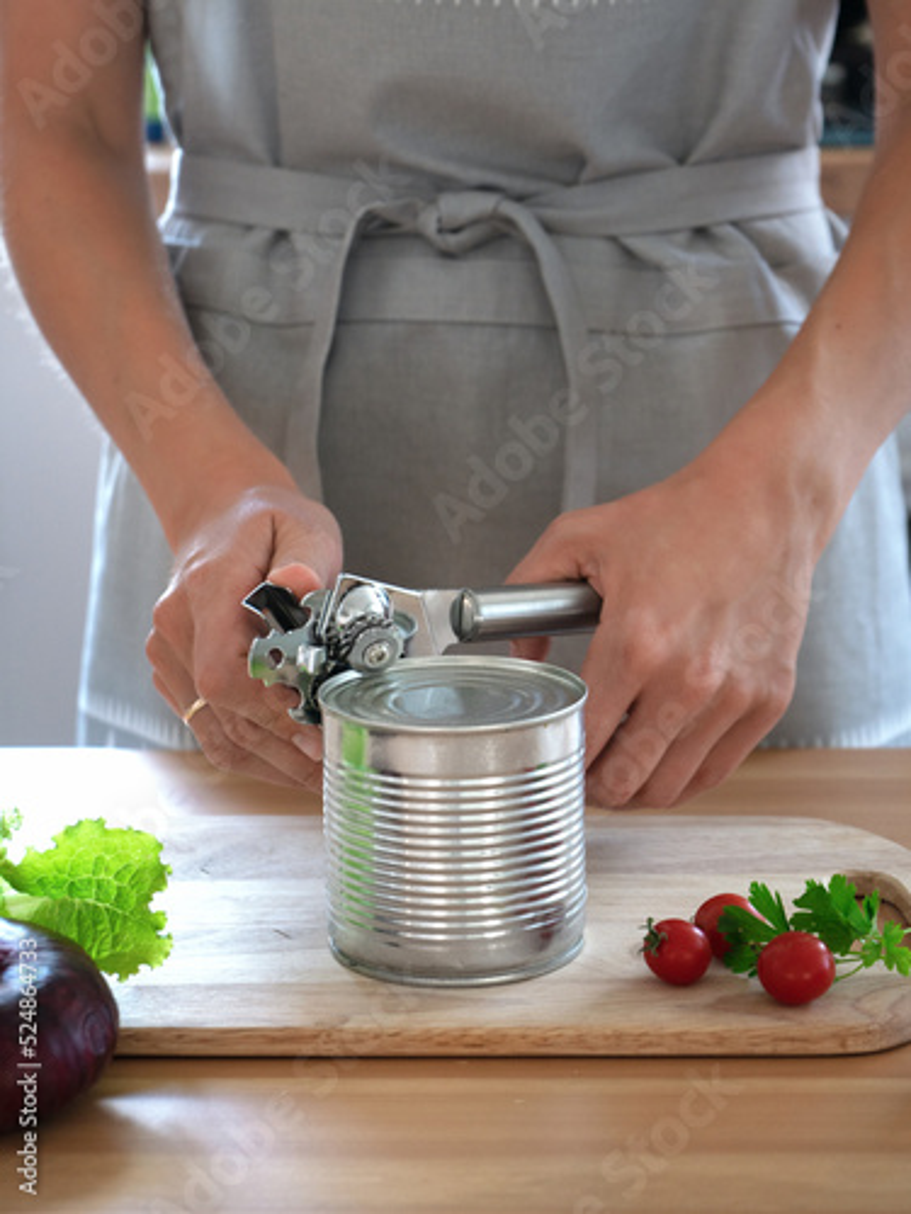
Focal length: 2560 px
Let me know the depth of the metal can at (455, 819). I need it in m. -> 0.825
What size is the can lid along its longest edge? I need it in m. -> 0.091
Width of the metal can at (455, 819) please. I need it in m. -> 0.086
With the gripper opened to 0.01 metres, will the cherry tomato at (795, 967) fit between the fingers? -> no
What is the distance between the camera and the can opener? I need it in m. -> 0.884
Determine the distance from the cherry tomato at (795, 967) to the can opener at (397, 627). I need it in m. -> 0.178
